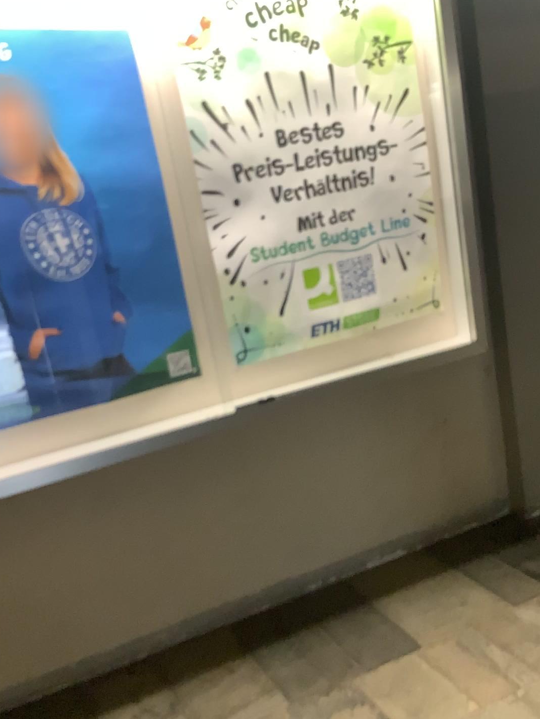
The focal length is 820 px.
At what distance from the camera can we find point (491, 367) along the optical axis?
3132 millimetres

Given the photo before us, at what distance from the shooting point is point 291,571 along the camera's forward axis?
9.62 ft

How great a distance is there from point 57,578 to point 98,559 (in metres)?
0.14

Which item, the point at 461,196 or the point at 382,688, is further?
the point at 461,196

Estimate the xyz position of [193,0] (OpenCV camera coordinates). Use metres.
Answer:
(-0.23, -1.06, 2.46)

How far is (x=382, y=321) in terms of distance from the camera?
2.89 m

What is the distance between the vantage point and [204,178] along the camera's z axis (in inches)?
101

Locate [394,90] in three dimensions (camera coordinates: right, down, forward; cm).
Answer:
(42, -90, 276)

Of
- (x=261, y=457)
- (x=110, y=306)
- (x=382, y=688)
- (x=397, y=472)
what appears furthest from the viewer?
(x=397, y=472)

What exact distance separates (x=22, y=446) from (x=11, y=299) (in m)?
0.44

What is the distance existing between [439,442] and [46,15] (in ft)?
6.44

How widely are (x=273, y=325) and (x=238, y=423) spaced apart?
1.15 feet

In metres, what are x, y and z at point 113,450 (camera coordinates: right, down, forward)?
(-0.47, 0.27, 2.46)

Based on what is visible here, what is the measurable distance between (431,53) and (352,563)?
6.00ft

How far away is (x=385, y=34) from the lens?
8.88 ft

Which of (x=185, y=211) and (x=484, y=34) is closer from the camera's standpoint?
(x=185, y=211)

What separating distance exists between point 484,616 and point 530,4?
83.6 inches

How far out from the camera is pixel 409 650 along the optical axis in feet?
8.15

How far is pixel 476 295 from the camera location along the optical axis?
118 inches

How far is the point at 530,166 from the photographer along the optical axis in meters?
3.00

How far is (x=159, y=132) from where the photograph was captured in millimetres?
2494

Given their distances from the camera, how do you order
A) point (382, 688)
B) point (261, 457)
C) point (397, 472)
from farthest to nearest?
point (397, 472), point (261, 457), point (382, 688)

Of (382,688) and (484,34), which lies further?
(484,34)
